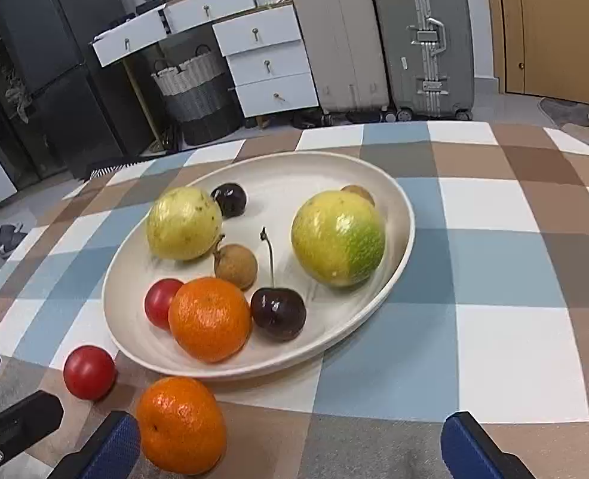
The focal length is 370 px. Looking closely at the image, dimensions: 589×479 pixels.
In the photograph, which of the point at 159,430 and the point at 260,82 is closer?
the point at 159,430

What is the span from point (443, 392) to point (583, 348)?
81mm

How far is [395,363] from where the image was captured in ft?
0.515

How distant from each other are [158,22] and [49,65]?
0.765 metres

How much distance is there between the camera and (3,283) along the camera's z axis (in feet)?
1.102

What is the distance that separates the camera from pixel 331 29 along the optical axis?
1268mm

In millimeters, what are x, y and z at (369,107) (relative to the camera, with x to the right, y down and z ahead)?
(308, -565, 1456)

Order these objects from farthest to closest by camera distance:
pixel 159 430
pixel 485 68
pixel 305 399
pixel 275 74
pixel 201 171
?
pixel 485 68 > pixel 275 74 > pixel 201 171 > pixel 305 399 > pixel 159 430

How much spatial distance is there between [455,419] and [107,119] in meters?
2.046

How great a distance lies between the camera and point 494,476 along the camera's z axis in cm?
6.4

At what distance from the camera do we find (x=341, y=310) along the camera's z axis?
183 mm

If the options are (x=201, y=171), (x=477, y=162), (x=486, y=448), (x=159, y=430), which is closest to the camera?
(x=486, y=448)

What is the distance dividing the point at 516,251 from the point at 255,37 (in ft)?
4.761

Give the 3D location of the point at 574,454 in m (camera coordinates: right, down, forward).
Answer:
(0.118, 0.080, 0.098)

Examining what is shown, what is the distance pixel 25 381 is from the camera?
0.203m

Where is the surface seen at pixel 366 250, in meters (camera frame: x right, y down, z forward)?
(0.034, 0.005, 0.170)

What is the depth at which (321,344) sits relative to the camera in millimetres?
142

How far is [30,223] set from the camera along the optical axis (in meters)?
1.850

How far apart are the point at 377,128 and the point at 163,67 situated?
1.790m

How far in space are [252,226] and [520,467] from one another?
223mm

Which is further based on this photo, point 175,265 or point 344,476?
point 175,265

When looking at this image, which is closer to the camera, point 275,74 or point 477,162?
point 477,162

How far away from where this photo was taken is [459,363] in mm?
148
